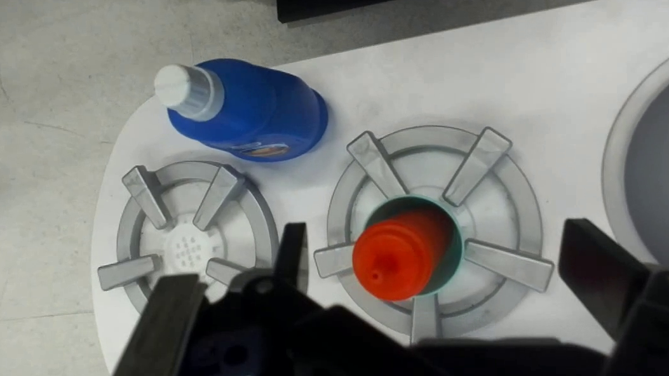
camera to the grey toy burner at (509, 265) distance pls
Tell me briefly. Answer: The grey toy burner at (509, 265) has a depth from the camera of 255mm.
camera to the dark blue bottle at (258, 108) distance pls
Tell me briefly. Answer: The dark blue bottle at (258, 108) has a depth from the camera of 241mm.
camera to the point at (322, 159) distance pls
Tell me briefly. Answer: The point at (322, 159) has a depth from the camera of 321mm.
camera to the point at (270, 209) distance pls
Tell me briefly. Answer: The point at (270, 209) has a depth from the camera of 331mm.
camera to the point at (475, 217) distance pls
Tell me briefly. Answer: The point at (475, 217) has a depth from the camera of 283mm.
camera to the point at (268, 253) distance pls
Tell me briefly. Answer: The point at (268, 253) has a depth from the camera of 321mm.
